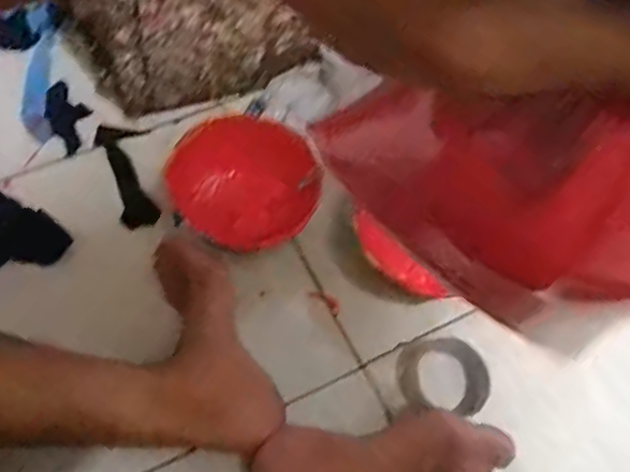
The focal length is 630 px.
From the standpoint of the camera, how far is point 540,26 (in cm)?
11.5

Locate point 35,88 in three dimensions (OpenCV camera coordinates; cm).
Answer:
(-38.5, -20.3, 82.9)

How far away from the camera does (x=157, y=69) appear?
29.25 inches

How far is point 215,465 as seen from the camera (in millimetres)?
638

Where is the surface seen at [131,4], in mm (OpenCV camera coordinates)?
(-193, -242, 631)

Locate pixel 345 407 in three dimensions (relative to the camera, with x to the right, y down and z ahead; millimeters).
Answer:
(30, 180, 687)

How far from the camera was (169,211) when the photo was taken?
30.27 inches

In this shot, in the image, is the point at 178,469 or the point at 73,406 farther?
the point at 178,469

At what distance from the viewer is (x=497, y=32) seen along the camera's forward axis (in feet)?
0.379

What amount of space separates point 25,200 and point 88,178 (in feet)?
0.262

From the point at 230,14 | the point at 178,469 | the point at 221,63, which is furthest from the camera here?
the point at 221,63

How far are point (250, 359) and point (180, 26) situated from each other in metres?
0.376

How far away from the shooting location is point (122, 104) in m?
0.800

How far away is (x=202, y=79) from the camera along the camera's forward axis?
0.792 metres

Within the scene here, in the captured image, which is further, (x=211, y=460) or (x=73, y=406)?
(x=211, y=460)

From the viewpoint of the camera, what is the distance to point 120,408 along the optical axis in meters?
0.564

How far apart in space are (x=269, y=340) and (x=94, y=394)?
208 mm

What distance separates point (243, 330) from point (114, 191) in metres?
0.243

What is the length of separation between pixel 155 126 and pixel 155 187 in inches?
3.78

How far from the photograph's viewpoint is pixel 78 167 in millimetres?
781

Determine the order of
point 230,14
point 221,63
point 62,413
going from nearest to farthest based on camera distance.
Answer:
1. point 62,413
2. point 230,14
3. point 221,63

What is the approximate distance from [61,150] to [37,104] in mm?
93

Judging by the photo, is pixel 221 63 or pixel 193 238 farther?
pixel 221 63
